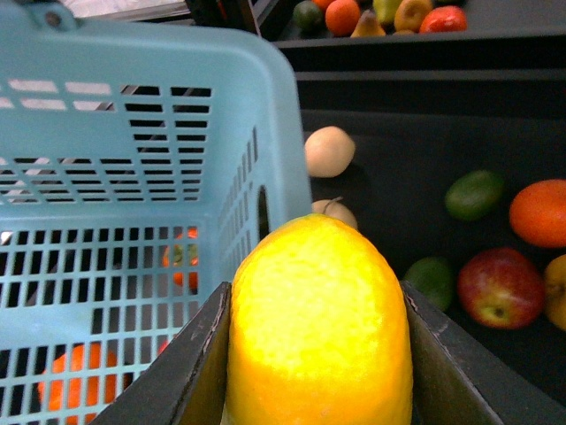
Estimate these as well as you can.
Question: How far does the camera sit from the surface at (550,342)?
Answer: About 36.3 cm

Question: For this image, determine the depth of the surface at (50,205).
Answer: About 31.0 cm

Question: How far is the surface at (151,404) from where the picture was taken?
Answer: About 5.9 cm

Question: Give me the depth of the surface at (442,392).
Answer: About 7.2 cm

